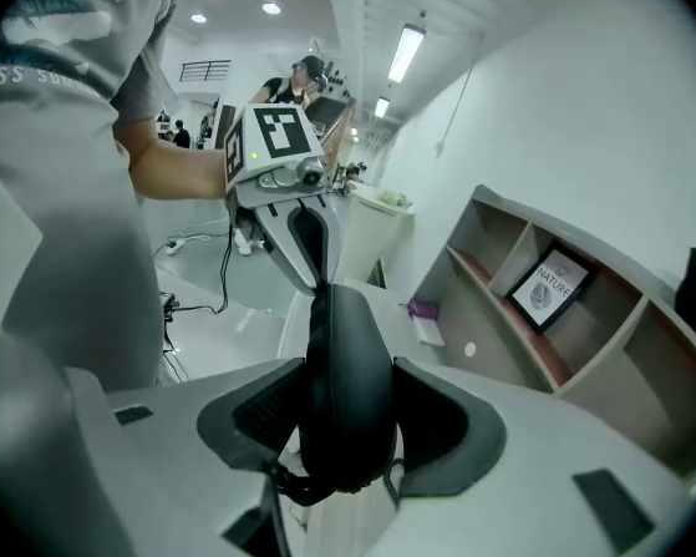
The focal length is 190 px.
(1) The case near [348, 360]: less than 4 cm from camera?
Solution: Nope
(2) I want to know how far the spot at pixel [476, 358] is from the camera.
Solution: 53.3 cm
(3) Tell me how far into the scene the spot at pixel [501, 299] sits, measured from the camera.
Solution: 41.8 cm
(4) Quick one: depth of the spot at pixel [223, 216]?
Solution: 186.7 cm
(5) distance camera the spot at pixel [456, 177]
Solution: 96.1 cm
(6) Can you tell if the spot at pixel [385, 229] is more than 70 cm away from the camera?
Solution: Yep
